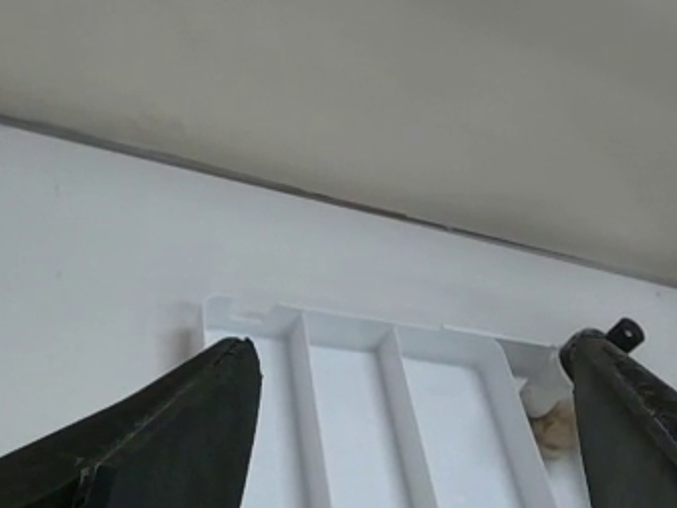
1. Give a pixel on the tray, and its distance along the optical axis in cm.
<268, 478>, 54.1 centimeters
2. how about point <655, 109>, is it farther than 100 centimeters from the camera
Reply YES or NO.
NO
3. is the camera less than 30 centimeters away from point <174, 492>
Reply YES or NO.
YES
